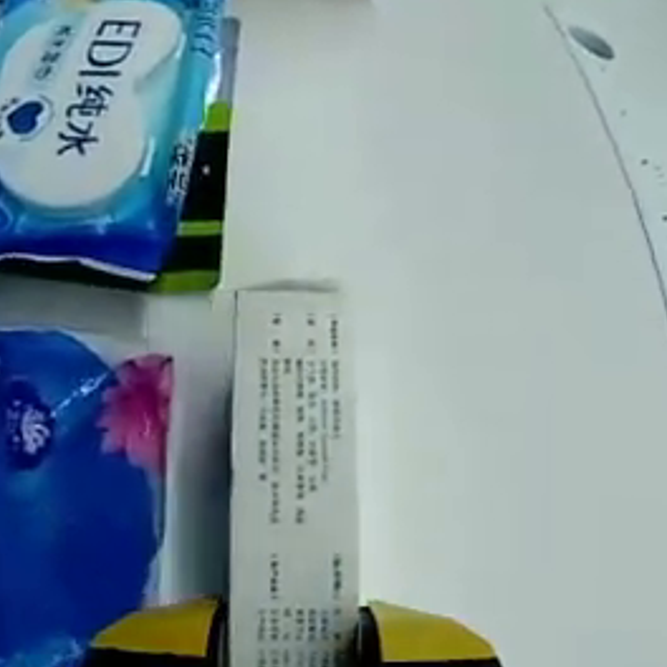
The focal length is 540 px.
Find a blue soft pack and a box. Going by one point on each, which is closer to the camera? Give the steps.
Blue soft pack: at (56, 145), depth ≈ 16.4 cm
Box: at (294, 511), depth ≈ 11.2 cm
Comparison: 11.2 < 16.4
Closer to the camera: box
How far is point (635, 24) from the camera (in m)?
0.348
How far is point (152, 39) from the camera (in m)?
0.183
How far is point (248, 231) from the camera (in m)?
0.202
